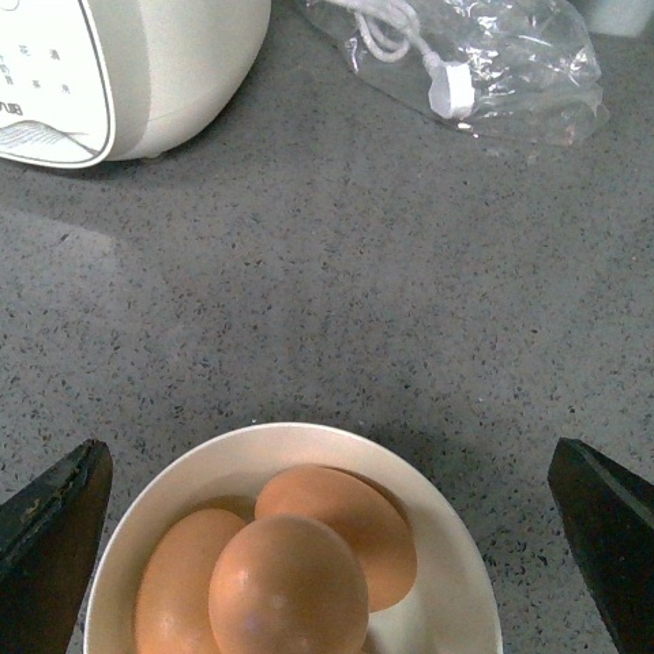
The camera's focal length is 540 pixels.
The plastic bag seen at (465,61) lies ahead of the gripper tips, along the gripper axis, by 30 centimetres.
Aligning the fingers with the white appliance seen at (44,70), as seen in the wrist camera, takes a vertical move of 5 centimetres up.
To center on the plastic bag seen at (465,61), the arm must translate right.
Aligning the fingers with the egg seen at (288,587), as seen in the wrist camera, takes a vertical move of 4 centimetres down.
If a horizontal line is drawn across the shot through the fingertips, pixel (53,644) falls below it.
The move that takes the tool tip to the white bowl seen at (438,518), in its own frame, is 4 centimetres right, 6 centimetres down and 4 centimetres forward.
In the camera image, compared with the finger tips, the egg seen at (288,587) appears lower.
